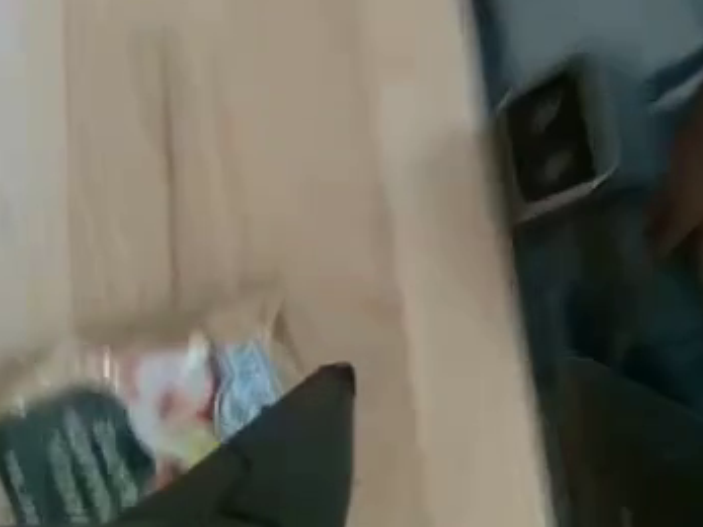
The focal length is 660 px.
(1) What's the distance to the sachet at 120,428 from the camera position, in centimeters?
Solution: It's 17cm away.
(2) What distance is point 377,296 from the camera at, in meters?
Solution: Approximately 0.22m.
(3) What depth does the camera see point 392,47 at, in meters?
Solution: 0.25m from the camera.
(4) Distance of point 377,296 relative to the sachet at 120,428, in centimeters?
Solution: Best guess: 9cm.
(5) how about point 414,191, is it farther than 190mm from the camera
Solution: Yes.
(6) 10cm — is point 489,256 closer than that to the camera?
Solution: No.
